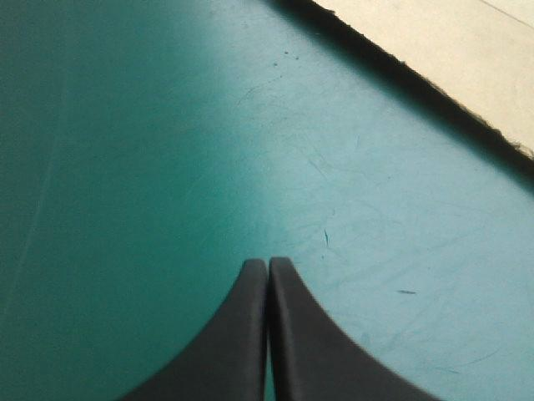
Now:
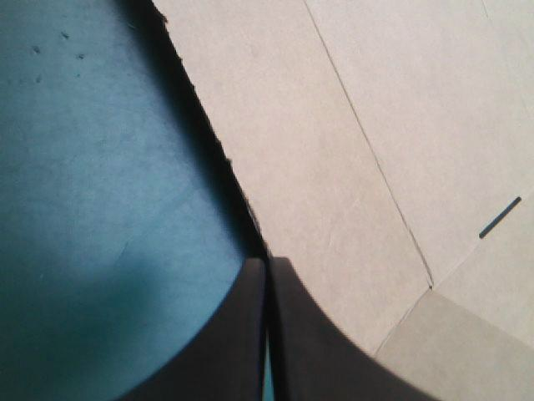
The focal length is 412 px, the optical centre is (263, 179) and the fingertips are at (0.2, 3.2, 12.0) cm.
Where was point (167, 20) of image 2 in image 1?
[334, 11]
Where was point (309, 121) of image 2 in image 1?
[459, 26]
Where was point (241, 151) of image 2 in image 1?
[410, 55]
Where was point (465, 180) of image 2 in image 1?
out of view
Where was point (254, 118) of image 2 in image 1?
[413, 37]
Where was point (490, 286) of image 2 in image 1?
out of view
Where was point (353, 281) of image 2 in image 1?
out of view
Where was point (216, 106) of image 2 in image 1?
[382, 39]
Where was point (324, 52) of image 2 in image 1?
out of view
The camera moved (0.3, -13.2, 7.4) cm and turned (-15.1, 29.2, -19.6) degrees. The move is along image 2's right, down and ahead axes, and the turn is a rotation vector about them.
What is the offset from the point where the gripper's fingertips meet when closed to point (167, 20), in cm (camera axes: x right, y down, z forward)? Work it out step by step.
Match in image 1: (334, 11)
Lens distortion: small
With the camera's turn undone = (334, 11) rotated by (15.1, -29.2, 19.6) degrees = (200, -133)
Parallax in y = -133 - 20 = -153 px
Pixels from centre = -133 - 179 = -312 px
Depth = (focal length * move down - pixels from centre * move ahead) / parallax = (412 * (-13.2) - (-312) * 7.4) / (-153) = (-5438.4 - (-2308.8)) / (-153) = -3129.6 / (-153) = 20.5 cm
Right of the camera = (x - centre x) * depth / focal length = (167 - 263) * 20.5 / 412 = -4.8 cm
Down from the camera = (y - centre y) * depth / focal length = (20 - 179) * 20.5 / 412 = -7.9 cm
Offset = (right, down, depth) - fingertips = (-4.8, -7.9, 20.5) - (0.2, 3.2, 12.0) = (-5.0, -11.1, 8.5) cm
Is that point where the fingertips would close? no
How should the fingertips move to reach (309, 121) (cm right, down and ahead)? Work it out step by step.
Match in image 1: (459, 26)
Lens distortion: small
With the camera's turn undone = (459, 26) rotated by (15.1, -29.2, 19.6) degrees = (304, -40)
Parallax in y = -40 - 121 = -161 px
Pixels from centre = -40 - 179 = -219 px
Depth = (focal length * move down - pixels from centre * move ahead) / parallax = (412 * (-13.2) - (-219) * 7.4) / (-161) = (-5438.4 - (-1620.6)) / (-161) = -3817.8 / (-161) = 23.7 cm
Right of the camera = (x - centre x) * depth / focal length = (309 - 263) * 23.7 / 412 = 2.6 cm
Down from the camera = (y - centre y) * depth / focal length = (121 - 179) * 23.7 / 412 = -3.3 cm
Offset = (right, down, depth) - fingertips = (2.6, -3.3, 23.7) - (0.2, 3.2, 12.0) = (2.4, -6.5, 11.7) cm
Is that point where the fingertips would close? no
